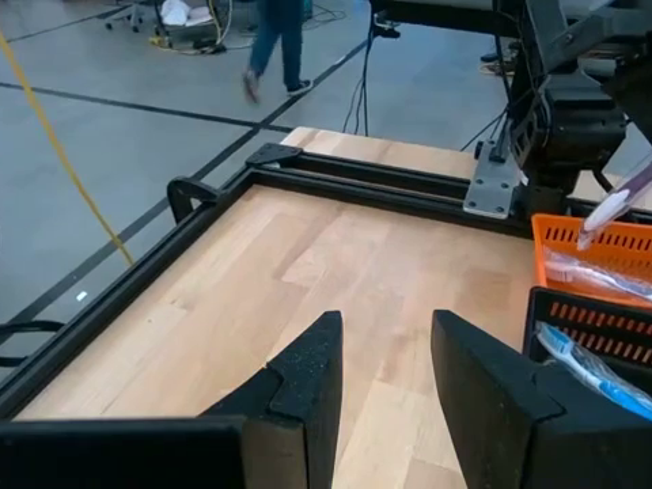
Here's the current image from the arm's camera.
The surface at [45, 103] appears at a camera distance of 320.1 centimetres.
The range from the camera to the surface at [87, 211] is 212.1 centimetres.
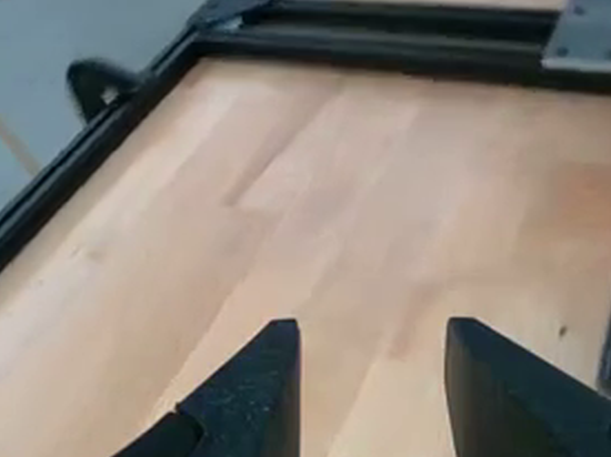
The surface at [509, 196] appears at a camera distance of 41.5 centimetres.
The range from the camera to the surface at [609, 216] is 38.9 centimetres.
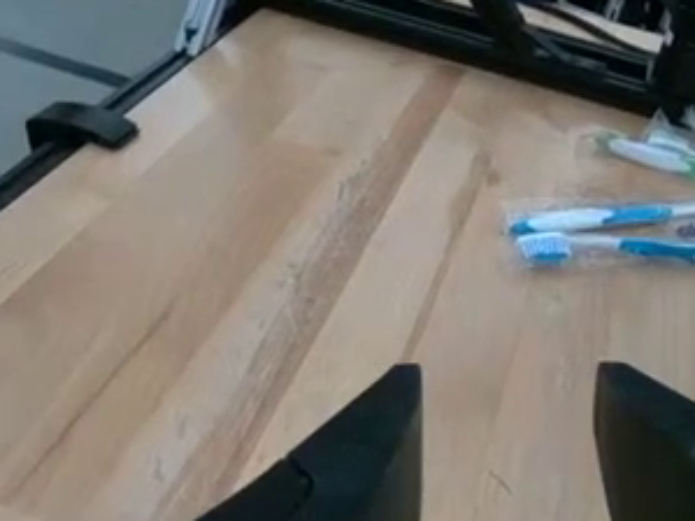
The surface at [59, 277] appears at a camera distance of 38.3 centimetres.
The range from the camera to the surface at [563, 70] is 58.7 centimetres.
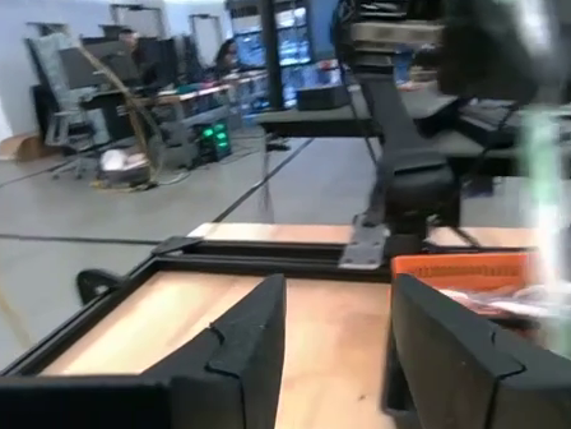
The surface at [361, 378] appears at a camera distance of 37.1 centimetres.
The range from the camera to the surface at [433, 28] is 22.8 centimetres.
